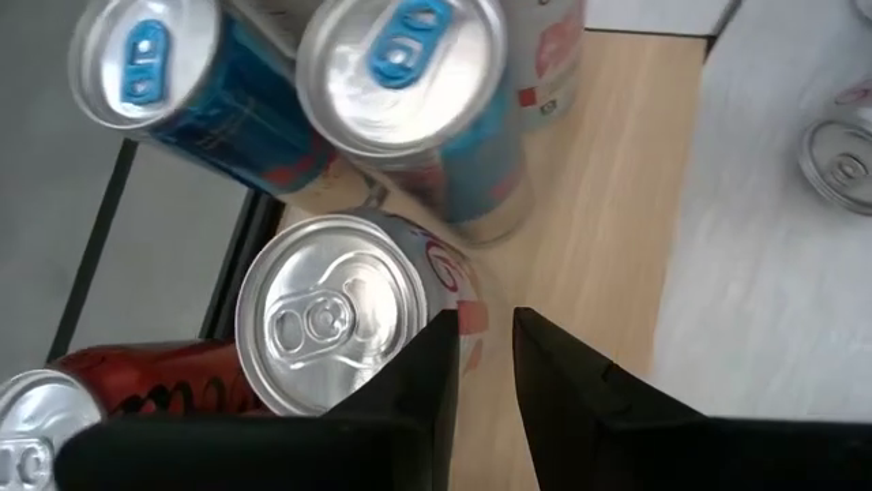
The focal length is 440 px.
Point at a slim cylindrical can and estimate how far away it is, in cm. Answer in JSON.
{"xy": [180, 82], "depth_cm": 12.2}
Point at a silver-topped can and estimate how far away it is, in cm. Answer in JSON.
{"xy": [49, 408], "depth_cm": 13.3}
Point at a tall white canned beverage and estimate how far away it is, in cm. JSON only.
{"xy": [542, 33], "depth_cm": 15.7}
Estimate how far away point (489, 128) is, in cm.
10.9
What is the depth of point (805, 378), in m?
0.226
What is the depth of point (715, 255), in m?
0.245
